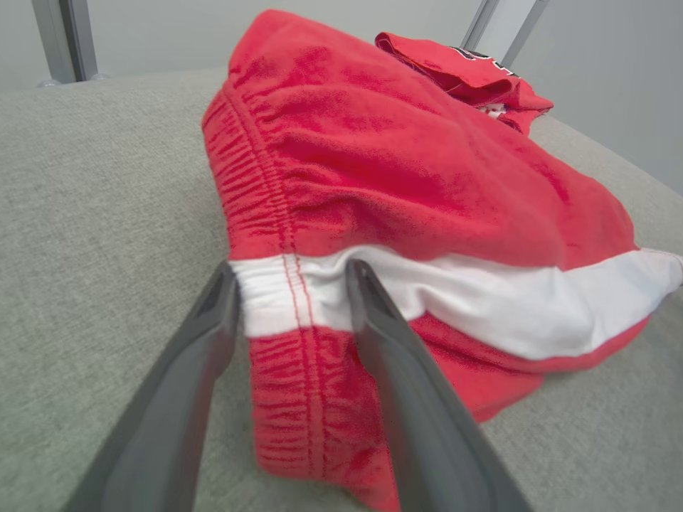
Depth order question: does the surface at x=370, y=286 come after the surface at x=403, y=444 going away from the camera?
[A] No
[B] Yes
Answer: B
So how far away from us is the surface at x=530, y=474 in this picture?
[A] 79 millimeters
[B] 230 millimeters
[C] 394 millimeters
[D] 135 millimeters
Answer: D
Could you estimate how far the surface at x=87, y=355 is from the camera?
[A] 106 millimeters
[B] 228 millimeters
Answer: A
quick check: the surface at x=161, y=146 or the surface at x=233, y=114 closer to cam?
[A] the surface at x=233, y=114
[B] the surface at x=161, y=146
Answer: A
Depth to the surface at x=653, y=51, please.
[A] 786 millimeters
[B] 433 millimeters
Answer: A
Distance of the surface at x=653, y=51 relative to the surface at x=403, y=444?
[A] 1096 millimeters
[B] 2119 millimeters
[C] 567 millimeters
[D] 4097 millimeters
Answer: A
